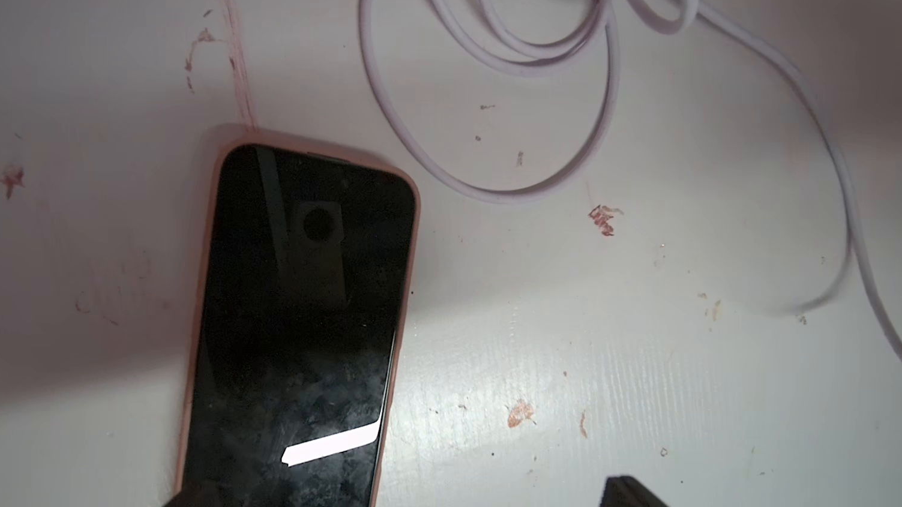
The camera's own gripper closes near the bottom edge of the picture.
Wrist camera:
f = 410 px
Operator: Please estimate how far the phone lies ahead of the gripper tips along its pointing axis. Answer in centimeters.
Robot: approximately 6.2 centimetres
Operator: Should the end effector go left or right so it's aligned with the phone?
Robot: left
